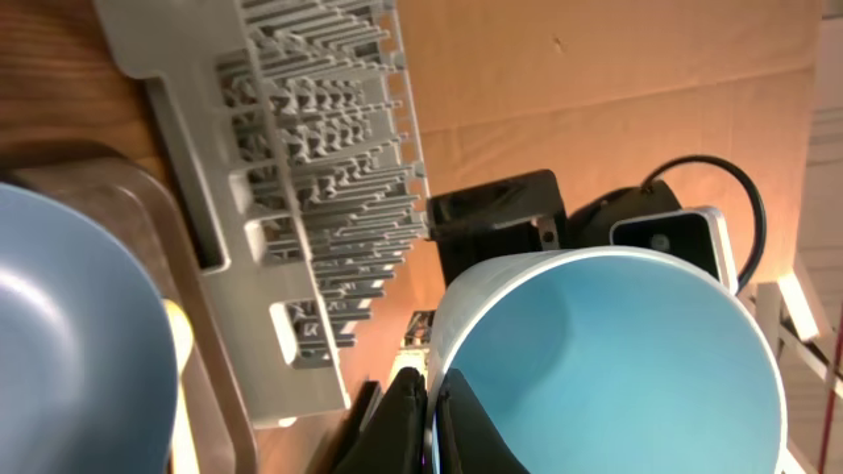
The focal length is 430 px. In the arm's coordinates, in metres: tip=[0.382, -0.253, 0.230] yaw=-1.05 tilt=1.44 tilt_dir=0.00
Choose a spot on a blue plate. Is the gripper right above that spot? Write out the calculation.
Blue plate: pixel (88, 377)
Spot straight below the gripper: left of the picture
Error right in the picture ≈ 0.095 m
Error up in the picture ≈ 0.039 m
Picture right, in the arm's axes = (cos(yaw), sin(yaw)) = (cos(-1.05), sin(-1.05)) = (0.498, -0.867)
Picture up, in the arm's axes = (-sin(yaw), cos(yaw)) = (0.867, 0.498)
Move = error right × picture right + error up × picture up = 0.095 × (0.498, -0.867) + 0.039 × (0.867, 0.498) = (0.081, -0.063) m
New position = tip + move = (0.382, -0.253) + (0.081, -0.063) = (0.463, -0.316) m
Distance to move = √(0.081² + (-0.063)²) = 0.103 m
Lined up (within 0.02 m)? 0.103 ≥ 0.02, so no
